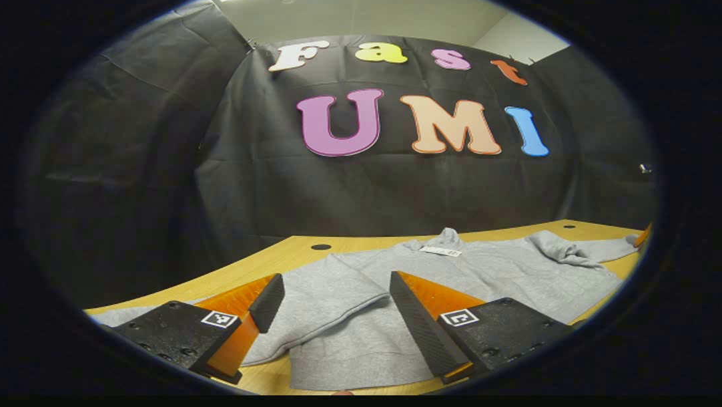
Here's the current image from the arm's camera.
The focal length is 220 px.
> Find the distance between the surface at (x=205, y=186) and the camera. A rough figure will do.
58 cm.
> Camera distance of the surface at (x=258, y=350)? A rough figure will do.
12 cm.
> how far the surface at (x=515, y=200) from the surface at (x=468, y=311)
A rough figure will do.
76 cm.
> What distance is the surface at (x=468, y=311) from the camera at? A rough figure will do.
8 cm.
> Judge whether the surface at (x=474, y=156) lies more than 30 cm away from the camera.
Yes.
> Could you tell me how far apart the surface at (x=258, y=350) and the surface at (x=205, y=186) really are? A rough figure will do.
67 cm.
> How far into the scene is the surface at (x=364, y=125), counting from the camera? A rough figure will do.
64 cm.
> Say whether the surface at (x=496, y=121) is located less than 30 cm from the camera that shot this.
No.
